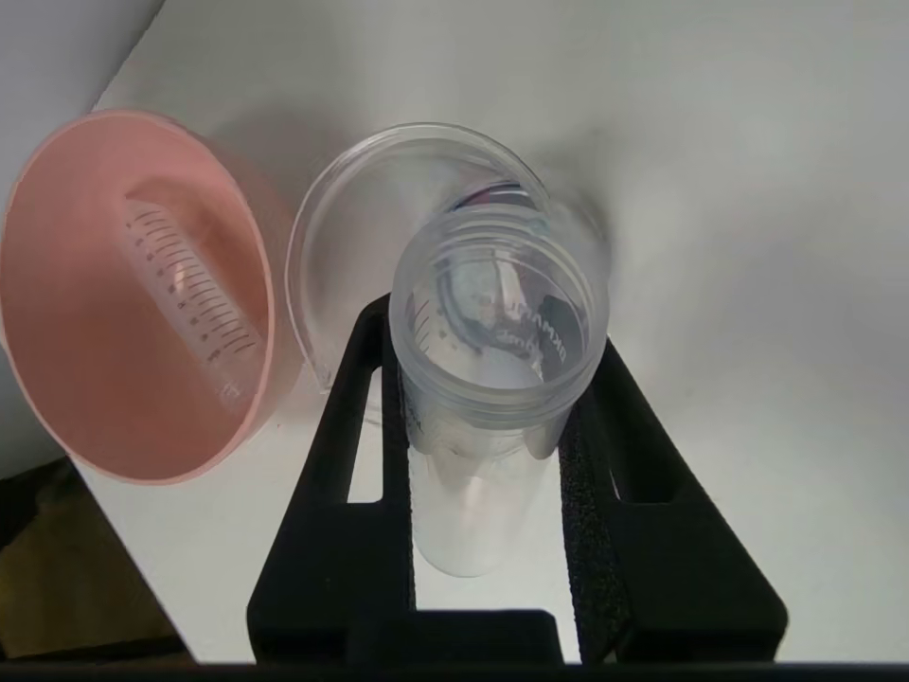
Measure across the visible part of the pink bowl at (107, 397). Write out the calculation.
Real span ~ 14.8 cm
Edges: (81, 118), (187, 477)
Span in pixels = sqrt((187 - 81)**2 + (477 - 118)**2) = 374 px
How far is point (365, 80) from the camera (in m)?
0.274
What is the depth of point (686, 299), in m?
0.236
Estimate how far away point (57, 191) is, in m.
0.267
